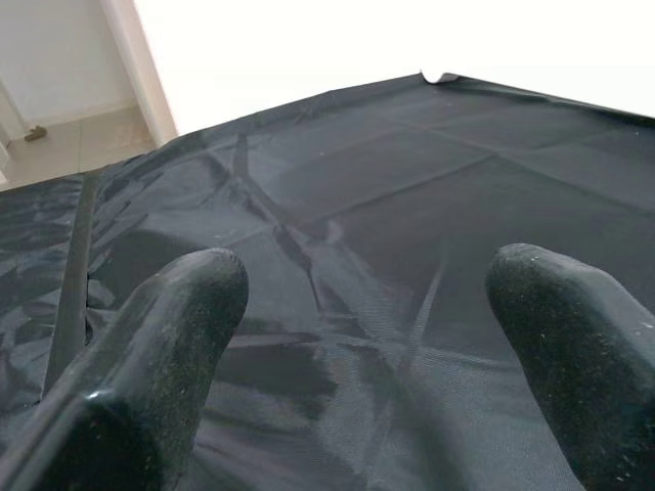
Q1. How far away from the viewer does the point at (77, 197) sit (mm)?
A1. I'd say 389 millimetres.

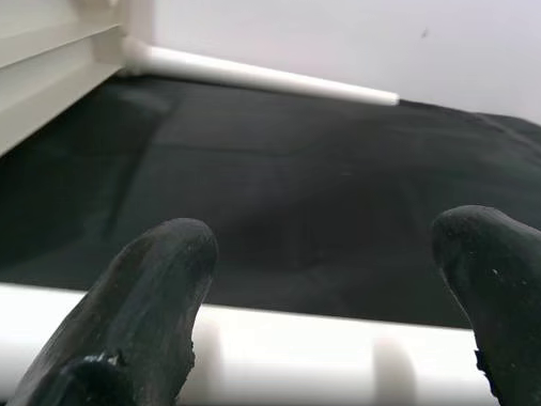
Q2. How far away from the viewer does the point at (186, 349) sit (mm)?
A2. I'd say 83 millimetres.

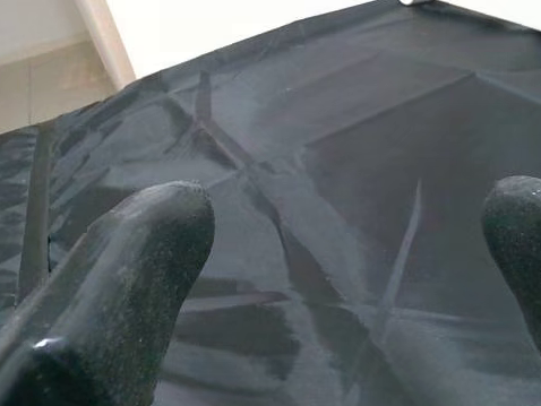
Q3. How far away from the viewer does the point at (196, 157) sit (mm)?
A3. I'd say 363 millimetres.

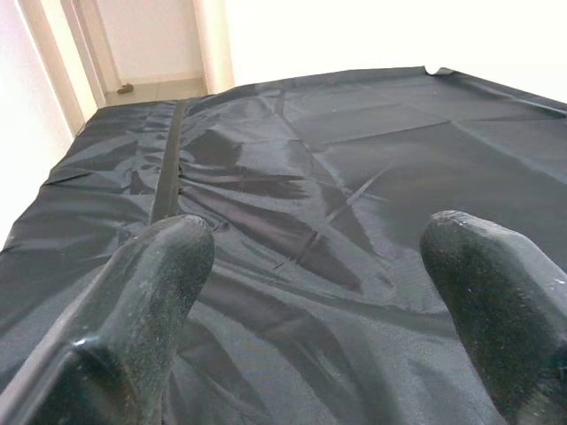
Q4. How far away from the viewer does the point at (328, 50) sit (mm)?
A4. I'd say 662 millimetres.

